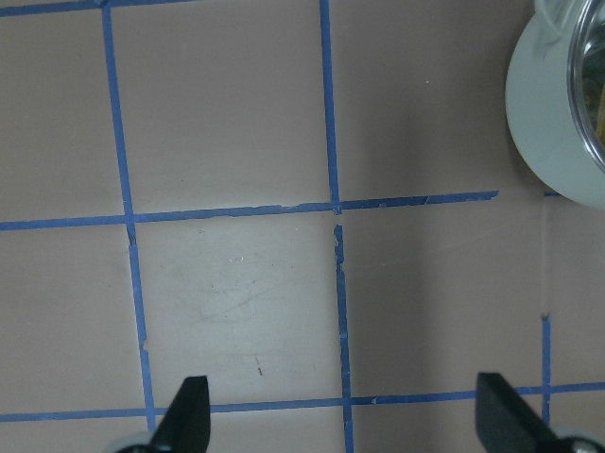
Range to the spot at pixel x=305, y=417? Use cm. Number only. 53.5
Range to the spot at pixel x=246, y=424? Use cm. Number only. 53.7
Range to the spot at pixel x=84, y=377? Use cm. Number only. 53.2
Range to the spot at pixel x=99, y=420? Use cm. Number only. 53.9
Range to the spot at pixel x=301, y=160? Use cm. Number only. 49.5
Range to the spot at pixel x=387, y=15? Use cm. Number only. 47.3
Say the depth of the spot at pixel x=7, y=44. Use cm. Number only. 48.1
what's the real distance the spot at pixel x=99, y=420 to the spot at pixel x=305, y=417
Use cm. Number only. 25.5
